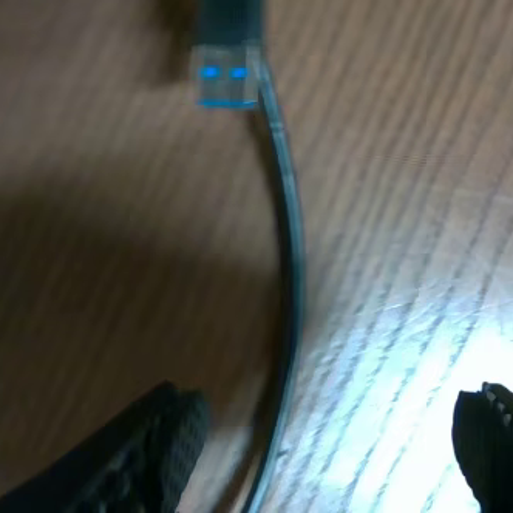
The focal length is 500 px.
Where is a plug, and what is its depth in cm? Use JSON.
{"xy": [226, 62], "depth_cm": 11.5}
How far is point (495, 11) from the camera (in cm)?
14.9
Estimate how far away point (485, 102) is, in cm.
14.8
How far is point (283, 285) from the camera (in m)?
0.13
